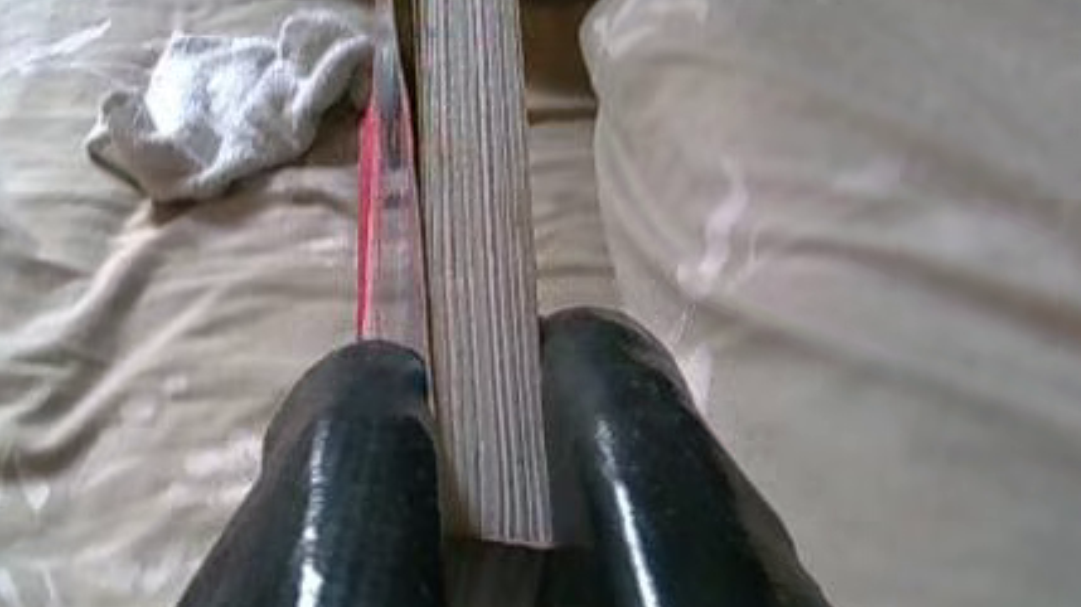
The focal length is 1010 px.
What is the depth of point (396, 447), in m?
0.069
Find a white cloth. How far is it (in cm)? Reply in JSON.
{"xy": [225, 107], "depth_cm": 59.1}
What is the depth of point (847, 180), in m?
0.369
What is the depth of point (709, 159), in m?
0.410
